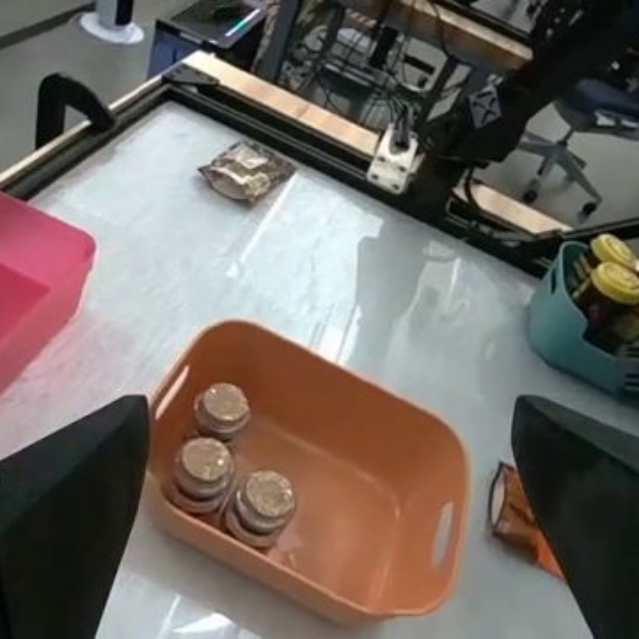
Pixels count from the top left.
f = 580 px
Prompt: to reach the pink bin near x=38, y=254 do the jaws go right?
Response: Nope.

Prompt: Is 10 cm more than the distance from the fingertips to the tiny pale-lidded jar near x=203, y=460?
Response: Nope.

Prompt: Along the approach axis only, how far from the fingertips to the pink bin near x=38, y=254 in cm?
Response: 35.2 cm.

